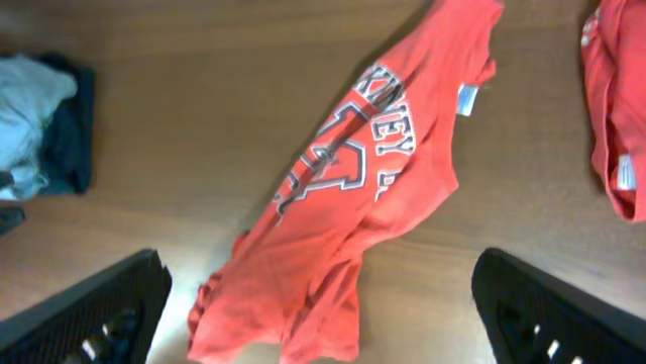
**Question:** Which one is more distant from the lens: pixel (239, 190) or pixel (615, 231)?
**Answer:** pixel (239, 190)

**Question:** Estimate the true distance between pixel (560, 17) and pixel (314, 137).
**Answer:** 318 mm

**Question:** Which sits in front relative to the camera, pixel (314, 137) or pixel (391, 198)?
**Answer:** pixel (391, 198)

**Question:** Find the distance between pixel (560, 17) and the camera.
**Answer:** 361 mm

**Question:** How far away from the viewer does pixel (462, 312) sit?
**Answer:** 403 mm

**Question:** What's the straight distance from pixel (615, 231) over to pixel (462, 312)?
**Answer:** 186 mm

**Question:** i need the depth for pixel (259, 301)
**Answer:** 404 mm

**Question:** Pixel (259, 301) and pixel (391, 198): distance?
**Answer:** 205 mm

